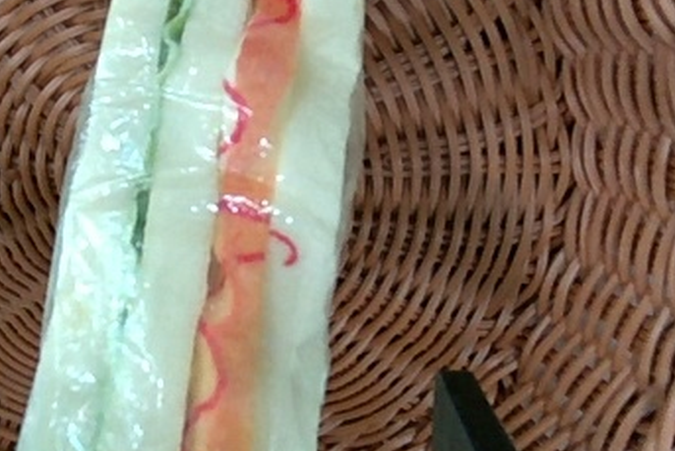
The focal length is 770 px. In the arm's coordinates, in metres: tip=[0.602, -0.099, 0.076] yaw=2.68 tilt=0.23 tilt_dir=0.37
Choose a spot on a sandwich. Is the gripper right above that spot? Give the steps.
Sandwich: at (213, 247)
Where the gripper would land: (218, 380)
Offset right in the image: about 0.004 m
Offset up in the image: about 0.039 m
Image right, in the arm's axes = (cos(yaw), sin(yaw)) = (cos(2.68), sin(2.68)) = (-0.895, 0.445)
Image up, in the arm's axes = (-sin(yaw), cos(yaw)) = (-0.445, -0.895)
Move = offset right * image right + offset up * image up = 0.004 * (-0.895, 0.445) + 0.039 * (-0.445, -0.895) = (-0.021, -0.033) m
Goal = tip + move = (0.602, -0.099) + (-0.021, -0.033) = (0.581, -0.132) m
Distance to move = sqrt((-0.021)^2 + (-0.033)^2) = 0.039 m
Lined up (within 0.02 m)? 0.039 >= 0.02, so no
